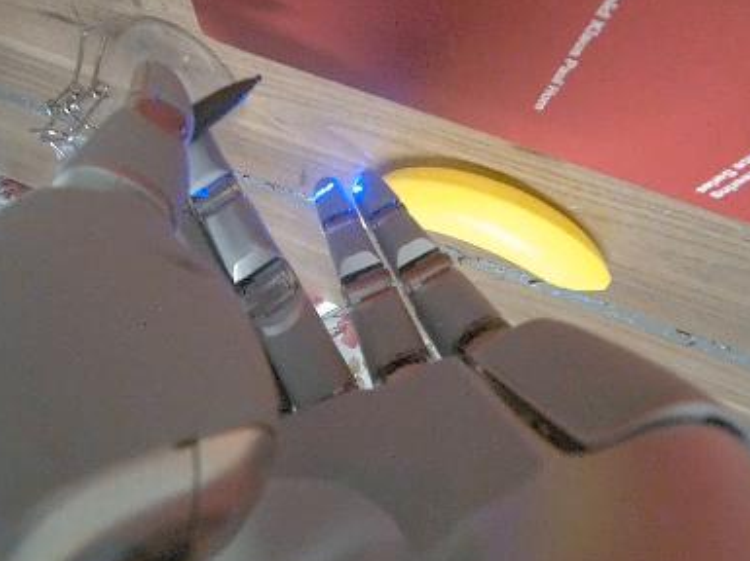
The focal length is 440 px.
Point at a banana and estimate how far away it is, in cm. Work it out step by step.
Pixel: (464, 207)
Opposite edges: (390, 173), (606, 267)
Apparent size = √((606 − 390)² + (267 − 173)²) = 236 px
Actual size ≈ 13.8 cm
Distance from the camera = focal length × actual size ÷ apparent size = 440 × 13.8 ÷ 236 = 25.7 cm
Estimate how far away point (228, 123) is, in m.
0.303
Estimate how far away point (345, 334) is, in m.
0.594
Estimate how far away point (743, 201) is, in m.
0.154
